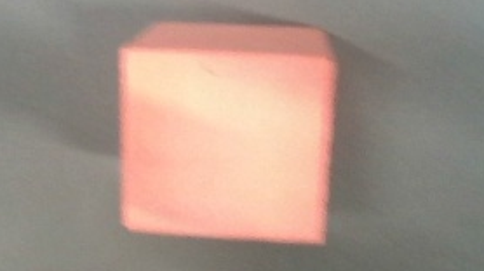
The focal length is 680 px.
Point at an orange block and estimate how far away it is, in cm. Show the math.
Location: (227, 103)
Edges: (122, 129), (330, 135)
Span in the image = sqrt((330 - 122)^2 + (135 - 129)^2) = 208 px
Actual span: about 6.3 cm
Depth = focal length * actual span / span in the image = 680 * 6.3 / 208 = 20.6 cm
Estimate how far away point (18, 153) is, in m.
0.28
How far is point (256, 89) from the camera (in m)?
0.20
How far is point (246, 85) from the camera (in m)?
0.20
